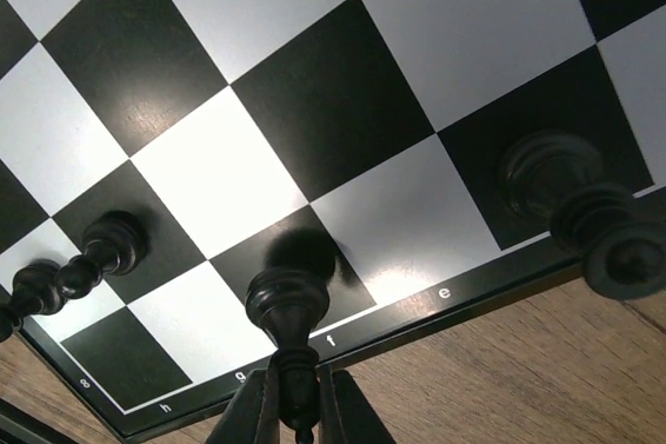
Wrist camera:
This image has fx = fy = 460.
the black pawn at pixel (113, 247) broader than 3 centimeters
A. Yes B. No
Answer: B.
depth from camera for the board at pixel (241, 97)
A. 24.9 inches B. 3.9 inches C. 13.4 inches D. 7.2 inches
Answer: B.
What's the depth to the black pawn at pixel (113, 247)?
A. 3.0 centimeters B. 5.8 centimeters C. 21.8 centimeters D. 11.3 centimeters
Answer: D.
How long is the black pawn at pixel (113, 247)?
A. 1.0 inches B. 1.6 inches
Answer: A.
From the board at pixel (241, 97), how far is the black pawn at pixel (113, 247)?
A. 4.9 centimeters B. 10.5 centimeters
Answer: A.
